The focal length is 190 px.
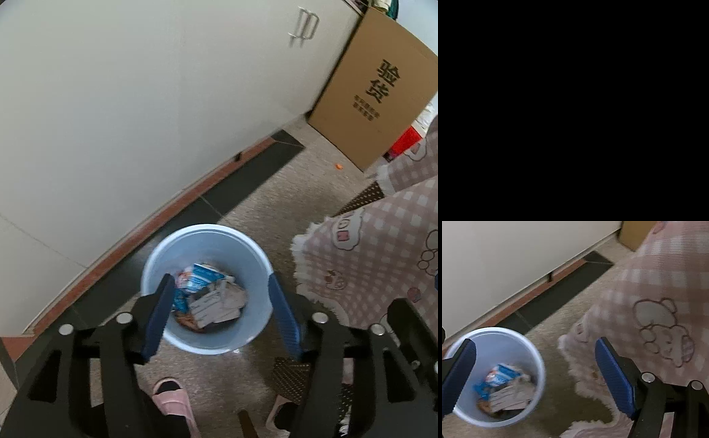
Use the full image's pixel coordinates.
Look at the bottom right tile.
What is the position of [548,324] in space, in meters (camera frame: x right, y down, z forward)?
(-0.111, -0.020, 0.774)

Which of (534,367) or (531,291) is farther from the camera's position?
(531,291)

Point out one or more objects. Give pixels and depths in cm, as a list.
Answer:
- newspaper (513, 396): 53.2 cm

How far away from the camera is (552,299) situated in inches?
32.92

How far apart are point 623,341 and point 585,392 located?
0.920 ft

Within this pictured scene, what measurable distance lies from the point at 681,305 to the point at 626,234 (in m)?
1.100

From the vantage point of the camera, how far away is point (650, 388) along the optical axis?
0.078 metres

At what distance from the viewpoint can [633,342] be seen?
0.681ft

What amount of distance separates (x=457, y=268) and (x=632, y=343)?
0.472 metres

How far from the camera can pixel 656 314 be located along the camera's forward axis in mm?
156

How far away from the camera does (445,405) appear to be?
0.060m

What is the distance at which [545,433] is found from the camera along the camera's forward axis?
22.64 inches

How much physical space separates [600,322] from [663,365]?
0.097 meters

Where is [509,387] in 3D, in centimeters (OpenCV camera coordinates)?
(-19.6, 19.1, 54.9)

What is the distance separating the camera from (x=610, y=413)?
641 millimetres

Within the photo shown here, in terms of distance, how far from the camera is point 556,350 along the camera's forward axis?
2.389ft

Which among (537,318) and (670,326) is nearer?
(670,326)

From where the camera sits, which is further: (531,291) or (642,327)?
(531,291)
